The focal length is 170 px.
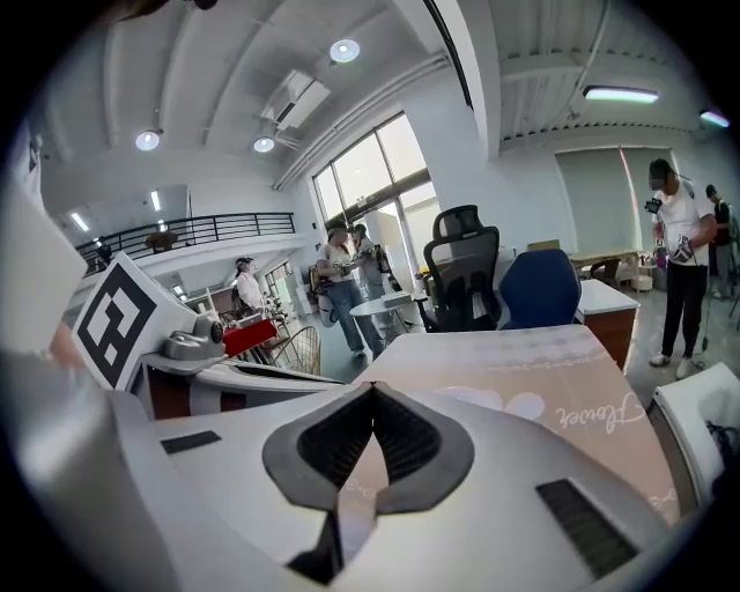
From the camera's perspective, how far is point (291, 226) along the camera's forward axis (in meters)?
5.607

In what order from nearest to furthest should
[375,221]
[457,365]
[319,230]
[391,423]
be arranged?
[391,423] < [457,365] < [375,221] < [319,230]

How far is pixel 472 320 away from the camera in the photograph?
1005 millimetres

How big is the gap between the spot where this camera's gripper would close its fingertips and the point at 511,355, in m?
0.438

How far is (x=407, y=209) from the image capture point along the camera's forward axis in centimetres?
407.8

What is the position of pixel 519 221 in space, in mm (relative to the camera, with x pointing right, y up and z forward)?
(2705, 1385, 2521)

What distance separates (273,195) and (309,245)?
7.412 ft

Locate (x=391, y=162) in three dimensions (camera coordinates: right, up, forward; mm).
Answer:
(460, 3406, 3792)

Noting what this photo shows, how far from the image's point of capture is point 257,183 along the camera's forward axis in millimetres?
4556

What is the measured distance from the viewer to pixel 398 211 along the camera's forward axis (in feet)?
13.541

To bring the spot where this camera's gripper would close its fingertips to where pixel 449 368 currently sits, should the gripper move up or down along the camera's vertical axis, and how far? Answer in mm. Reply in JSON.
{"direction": "down", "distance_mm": 128}

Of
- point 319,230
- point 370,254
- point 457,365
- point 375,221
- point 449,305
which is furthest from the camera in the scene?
point 319,230

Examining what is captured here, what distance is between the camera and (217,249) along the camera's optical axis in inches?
143.79

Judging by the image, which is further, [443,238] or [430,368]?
[443,238]

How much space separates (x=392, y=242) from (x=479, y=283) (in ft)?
8.688

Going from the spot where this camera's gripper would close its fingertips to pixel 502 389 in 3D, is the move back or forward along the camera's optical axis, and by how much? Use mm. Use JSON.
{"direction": "forward", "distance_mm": 170}

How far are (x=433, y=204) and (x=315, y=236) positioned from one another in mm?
3619

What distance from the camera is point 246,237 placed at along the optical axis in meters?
4.277

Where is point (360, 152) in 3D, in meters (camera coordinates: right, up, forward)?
(-0.368, 4.060, 4.084)

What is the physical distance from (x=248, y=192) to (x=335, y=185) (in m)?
2.831

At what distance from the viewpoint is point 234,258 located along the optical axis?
406.7 centimetres

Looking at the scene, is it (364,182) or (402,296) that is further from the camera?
(364,182)

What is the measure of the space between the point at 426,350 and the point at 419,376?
4.66 inches

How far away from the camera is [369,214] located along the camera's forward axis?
3.060m

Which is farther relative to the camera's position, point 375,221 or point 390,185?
point 390,185

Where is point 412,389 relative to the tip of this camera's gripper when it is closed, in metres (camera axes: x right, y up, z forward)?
(0.098, -0.163, 0.267)

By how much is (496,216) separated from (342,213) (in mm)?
4010
